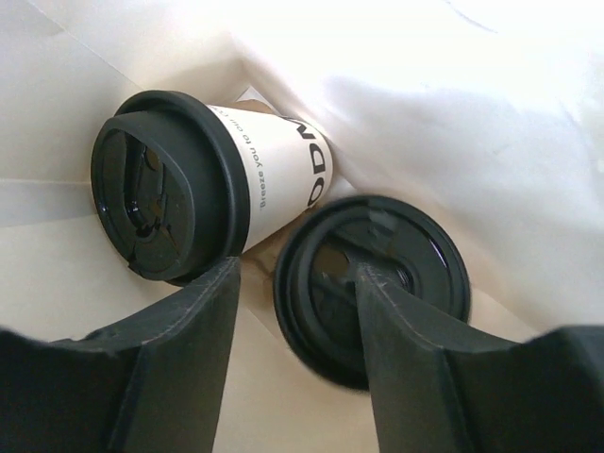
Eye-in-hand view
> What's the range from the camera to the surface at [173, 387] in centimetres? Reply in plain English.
Around 7.7 centimetres.
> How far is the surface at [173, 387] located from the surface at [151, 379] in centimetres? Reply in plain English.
Straight line: 1.3 centimetres.
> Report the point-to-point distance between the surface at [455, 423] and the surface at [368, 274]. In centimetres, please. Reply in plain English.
Around 7.2 centimetres, point to point.
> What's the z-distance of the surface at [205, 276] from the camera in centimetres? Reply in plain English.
Around 12.1 centimetres.
